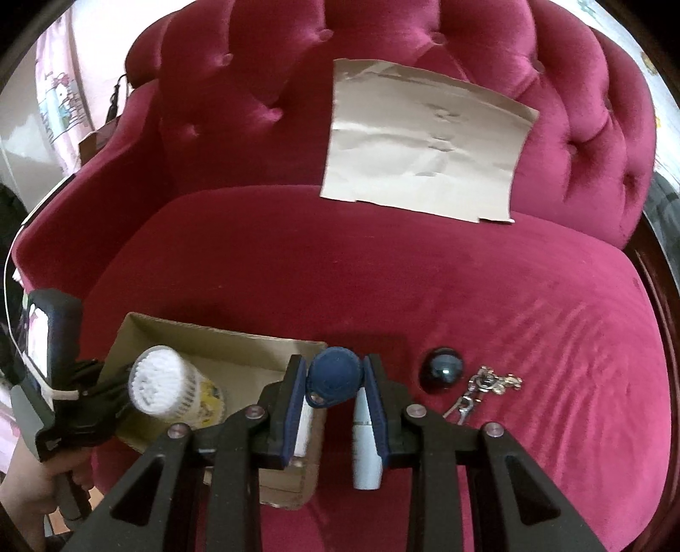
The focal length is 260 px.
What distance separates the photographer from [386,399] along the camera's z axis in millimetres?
86

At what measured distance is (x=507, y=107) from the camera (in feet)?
0.778

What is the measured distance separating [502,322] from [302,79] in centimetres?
44.8

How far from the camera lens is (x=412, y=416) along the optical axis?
75 millimetres

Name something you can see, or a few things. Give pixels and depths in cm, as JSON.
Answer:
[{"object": "crimson velvet tufted sofa", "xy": [383, 272], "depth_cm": 29.6}, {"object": "cardboard box", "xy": [238, 340], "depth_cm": 19.4}, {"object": "metal keychain charm", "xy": [485, 387], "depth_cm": 20.4}, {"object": "glossy dark ball", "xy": [443, 368], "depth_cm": 19.0}, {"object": "round dark-blue key fob", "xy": [336, 376], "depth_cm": 11.4}]

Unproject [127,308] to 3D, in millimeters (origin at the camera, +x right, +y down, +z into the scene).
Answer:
(-302, 21, 290)

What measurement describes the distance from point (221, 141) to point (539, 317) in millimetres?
590

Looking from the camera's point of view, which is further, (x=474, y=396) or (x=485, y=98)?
(x=485, y=98)

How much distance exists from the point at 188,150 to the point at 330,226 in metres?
0.381

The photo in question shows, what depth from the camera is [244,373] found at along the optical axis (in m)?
0.232

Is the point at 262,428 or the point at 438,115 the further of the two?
the point at 438,115

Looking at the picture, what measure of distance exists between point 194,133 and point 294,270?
40.0cm

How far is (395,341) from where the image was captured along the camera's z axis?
9.70 inches

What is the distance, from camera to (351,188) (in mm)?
378

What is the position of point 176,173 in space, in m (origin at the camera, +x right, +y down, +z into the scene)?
(-0.367, -0.275, 0.471)

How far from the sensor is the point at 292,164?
41.9 centimetres

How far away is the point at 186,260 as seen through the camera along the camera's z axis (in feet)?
1.105

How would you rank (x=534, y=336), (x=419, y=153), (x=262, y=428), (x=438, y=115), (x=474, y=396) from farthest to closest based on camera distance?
(x=419, y=153) → (x=438, y=115) → (x=534, y=336) → (x=474, y=396) → (x=262, y=428)
